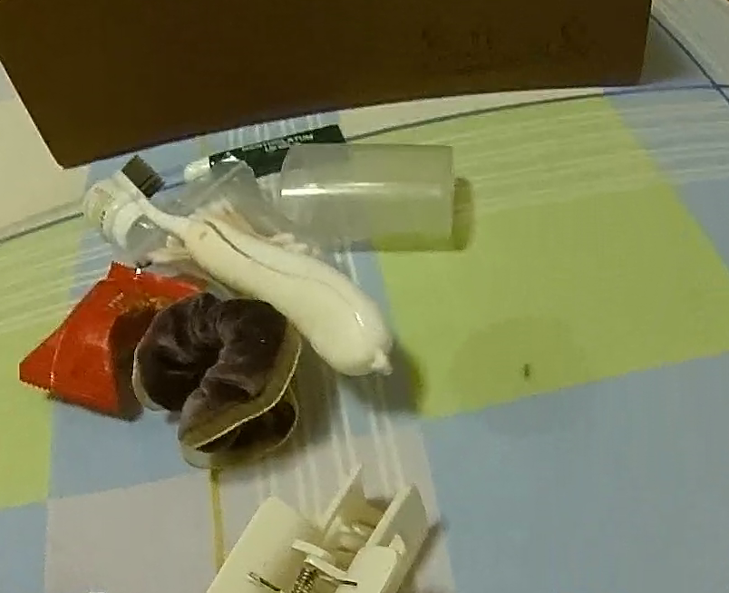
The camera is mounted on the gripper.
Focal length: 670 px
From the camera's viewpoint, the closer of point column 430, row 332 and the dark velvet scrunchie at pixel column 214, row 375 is the dark velvet scrunchie at pixel column 214, row 375.
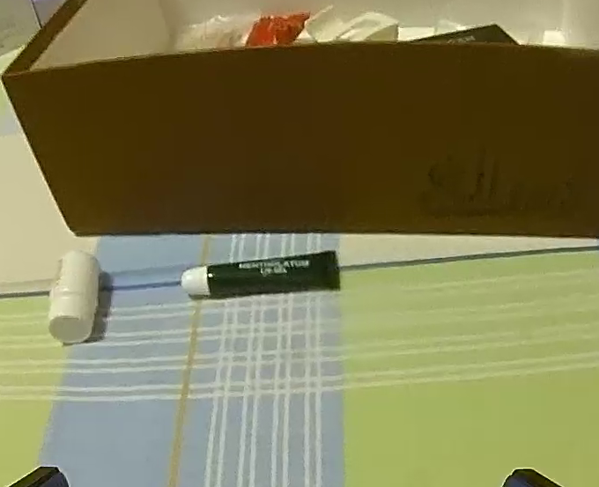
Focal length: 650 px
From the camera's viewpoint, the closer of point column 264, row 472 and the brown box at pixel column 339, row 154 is point column 264, row 472.
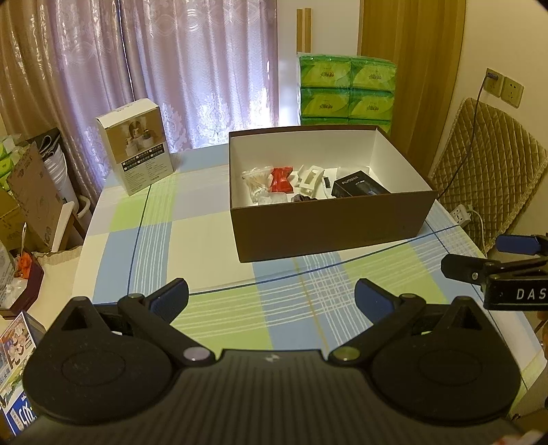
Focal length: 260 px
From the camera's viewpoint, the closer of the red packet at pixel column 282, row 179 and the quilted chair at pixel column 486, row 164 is the red packet.
